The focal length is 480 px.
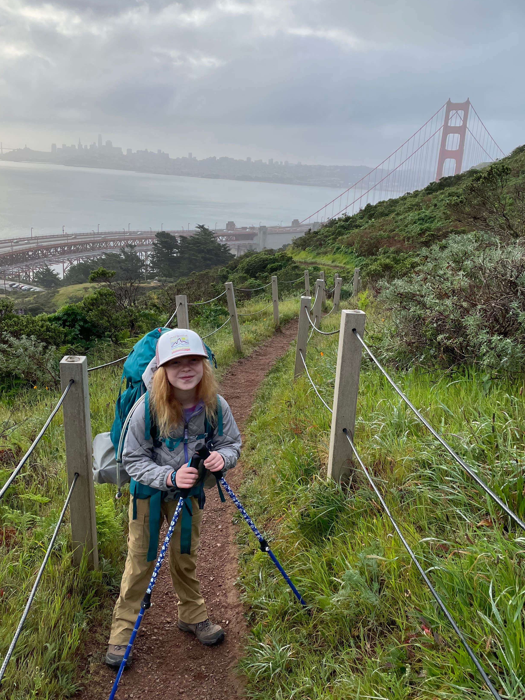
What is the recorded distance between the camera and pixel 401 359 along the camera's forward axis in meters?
4.77

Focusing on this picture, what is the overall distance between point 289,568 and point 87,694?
3.97 feet

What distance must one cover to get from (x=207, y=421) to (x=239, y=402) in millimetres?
4016

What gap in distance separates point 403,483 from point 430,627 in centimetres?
92

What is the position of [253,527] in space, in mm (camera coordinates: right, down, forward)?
(-48, 937, 2533)

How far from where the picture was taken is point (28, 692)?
6.61ft

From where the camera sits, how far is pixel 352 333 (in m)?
2.81

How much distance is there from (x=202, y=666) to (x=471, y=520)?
1.59 meters

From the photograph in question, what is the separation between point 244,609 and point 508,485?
1.67 meters

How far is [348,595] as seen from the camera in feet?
7.61

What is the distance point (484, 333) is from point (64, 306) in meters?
7.47

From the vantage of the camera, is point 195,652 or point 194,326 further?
point 194,326

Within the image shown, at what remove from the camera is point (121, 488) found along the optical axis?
2.59 m

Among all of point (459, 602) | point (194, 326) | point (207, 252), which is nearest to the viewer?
point (459, 602)

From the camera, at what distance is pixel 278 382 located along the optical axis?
6.70 metres

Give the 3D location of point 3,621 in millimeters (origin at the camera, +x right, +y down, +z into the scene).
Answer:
(-1241, 1299, 2267)

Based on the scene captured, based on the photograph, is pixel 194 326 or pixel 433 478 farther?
pixel 194 326

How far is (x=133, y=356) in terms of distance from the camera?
248cm

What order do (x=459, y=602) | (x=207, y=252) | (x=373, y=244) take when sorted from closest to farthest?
1. (x=459, y=602)
2. (x=373, y=244)
3. (x=207, y=252)

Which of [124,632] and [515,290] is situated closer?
[124,632]

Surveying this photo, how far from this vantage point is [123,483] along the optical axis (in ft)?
8.22

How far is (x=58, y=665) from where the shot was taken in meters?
2.23

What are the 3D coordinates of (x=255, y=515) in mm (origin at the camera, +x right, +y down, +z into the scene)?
(-53, 1274, 3704)
